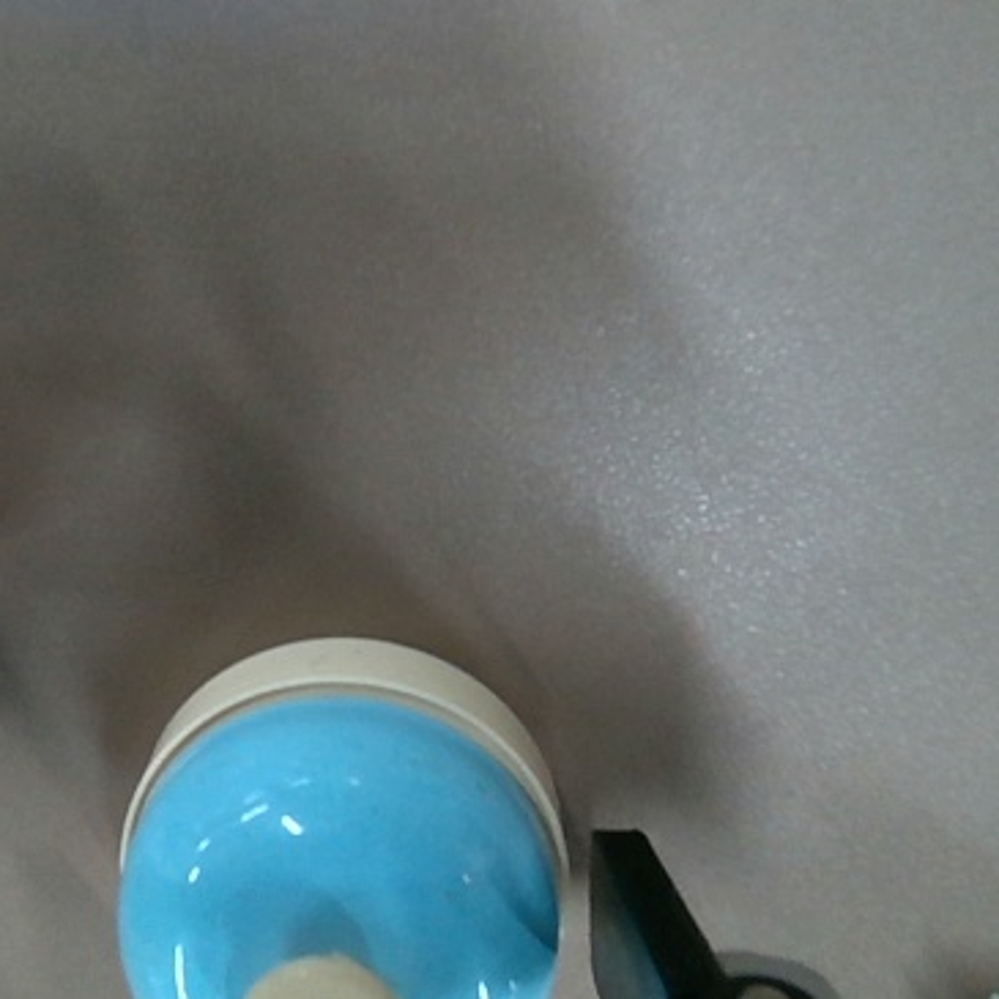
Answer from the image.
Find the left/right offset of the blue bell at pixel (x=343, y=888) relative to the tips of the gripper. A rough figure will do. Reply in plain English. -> Should be 0.01 m to the right.
